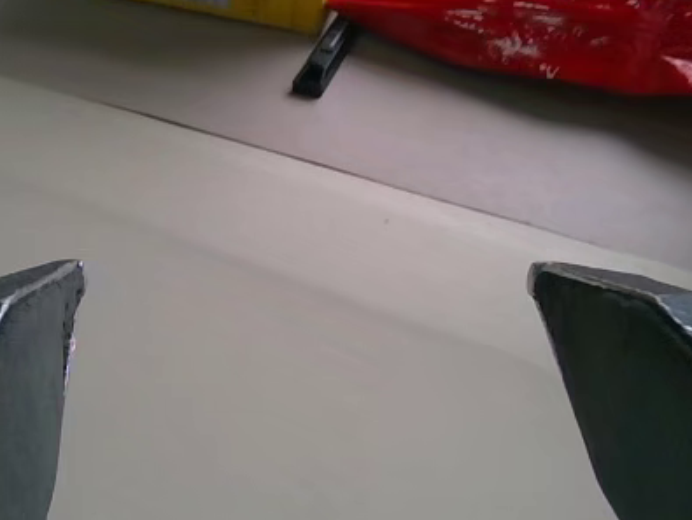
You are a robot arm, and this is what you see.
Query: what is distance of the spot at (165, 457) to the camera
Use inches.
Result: 7.6 inches
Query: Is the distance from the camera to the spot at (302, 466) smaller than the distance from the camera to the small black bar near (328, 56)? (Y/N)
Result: Y
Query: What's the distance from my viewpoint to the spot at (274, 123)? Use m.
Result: 0.290 metres
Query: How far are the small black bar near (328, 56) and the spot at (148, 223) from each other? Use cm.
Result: 12.1 centimetres
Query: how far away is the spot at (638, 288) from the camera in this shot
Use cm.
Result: 8.5 centimetres
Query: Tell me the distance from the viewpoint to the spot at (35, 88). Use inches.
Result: 11.6 inches
